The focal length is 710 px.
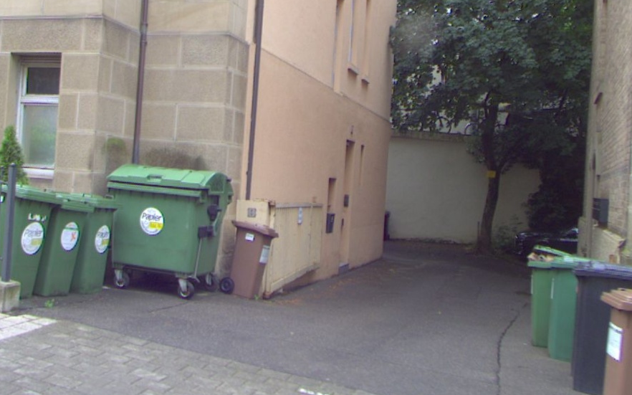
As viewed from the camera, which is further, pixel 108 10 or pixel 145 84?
pixel 145 84

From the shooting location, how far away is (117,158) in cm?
878

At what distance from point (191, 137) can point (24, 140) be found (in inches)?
85.1

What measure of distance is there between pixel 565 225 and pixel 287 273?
1844 cm

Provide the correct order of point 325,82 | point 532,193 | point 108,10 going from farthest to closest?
point 532,193, point 325,82, point 108,10

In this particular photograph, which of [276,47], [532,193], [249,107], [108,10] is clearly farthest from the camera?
[532,193]

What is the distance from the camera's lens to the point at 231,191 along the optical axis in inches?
343

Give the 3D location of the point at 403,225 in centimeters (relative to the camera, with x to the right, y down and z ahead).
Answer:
(330, 104, 2796)

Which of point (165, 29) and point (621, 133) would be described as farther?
point (621, 133)

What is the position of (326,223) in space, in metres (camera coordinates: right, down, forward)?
(0.17, 0.49, 14.11)

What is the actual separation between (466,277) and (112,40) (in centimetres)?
1146

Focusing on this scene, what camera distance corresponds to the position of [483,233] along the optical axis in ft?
89.1

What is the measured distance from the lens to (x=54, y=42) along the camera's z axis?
27.5 ft

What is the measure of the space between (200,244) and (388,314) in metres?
3.16

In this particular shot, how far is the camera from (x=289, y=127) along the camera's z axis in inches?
452

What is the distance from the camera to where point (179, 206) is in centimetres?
797

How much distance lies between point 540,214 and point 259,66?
18875 mm

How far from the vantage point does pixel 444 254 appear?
76.3 feet

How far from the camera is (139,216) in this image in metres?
8.10

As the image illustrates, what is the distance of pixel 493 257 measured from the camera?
2342cm

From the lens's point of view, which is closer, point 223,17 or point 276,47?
point 223,17

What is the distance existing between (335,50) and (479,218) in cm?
1424

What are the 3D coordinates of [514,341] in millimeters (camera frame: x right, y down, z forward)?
(2297, 1616, 8632)
